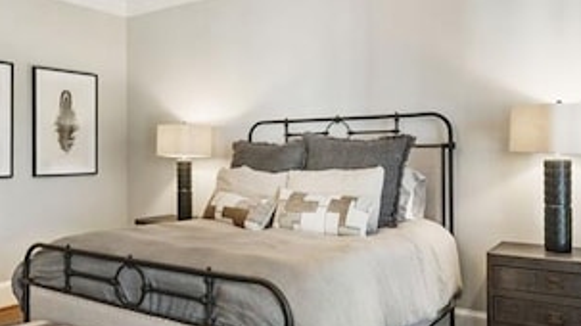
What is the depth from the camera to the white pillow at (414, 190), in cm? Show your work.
Opposite edges: (409, 166), (406, 221)
Physical span across the line of sight ≈ 35.5 cm
Span in pixels = √((409 − 406)² + (221 − 166)²) = 55 px
Focal length ≈ 570 px
Depth = focal length × physical span ÷ span in pixels = 570 × 35.5 ÷ 55 = 367.9 cm
